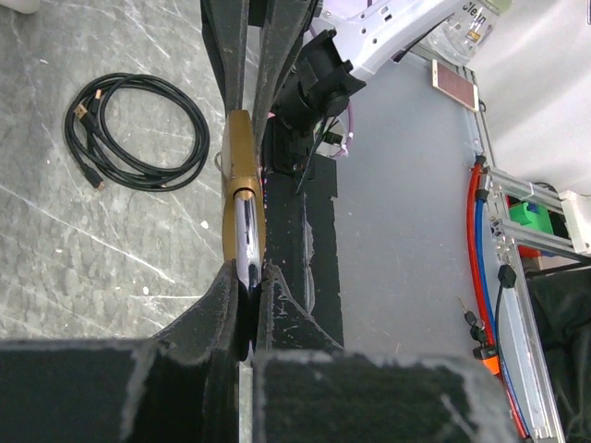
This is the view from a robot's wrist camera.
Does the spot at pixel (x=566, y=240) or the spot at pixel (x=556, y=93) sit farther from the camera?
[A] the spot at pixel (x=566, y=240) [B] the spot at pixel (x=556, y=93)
B
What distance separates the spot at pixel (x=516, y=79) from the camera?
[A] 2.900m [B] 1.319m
B
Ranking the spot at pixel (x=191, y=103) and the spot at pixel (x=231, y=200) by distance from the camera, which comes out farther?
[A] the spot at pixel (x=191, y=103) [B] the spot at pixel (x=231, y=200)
A
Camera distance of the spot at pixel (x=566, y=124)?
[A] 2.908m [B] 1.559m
B
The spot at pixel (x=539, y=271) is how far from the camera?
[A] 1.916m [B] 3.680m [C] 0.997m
C
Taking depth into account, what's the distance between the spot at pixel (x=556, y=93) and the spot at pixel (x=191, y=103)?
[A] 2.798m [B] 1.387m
B
